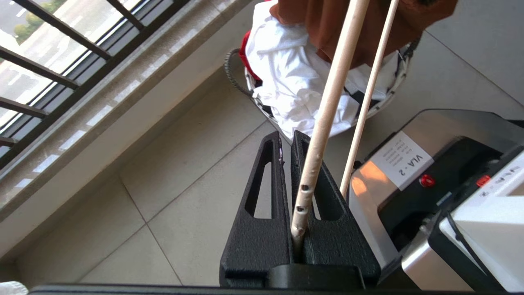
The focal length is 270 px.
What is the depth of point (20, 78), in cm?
75.0
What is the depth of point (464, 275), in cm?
37.7
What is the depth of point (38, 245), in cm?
112.1
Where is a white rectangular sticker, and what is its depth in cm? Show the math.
Pixel: (401, 158)
Opposite edges: (386, 143), (418, 176)
Span in pixels = √((418 - 386)² + (176 - 143)²) = 46 px
Actual span ≈ 9.9 cm
Distance = focal length × actual span / span in pixels = 270 × 9.9 / 46 = 58.1 cm
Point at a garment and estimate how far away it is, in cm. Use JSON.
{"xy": [288, 66], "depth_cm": 57.8}
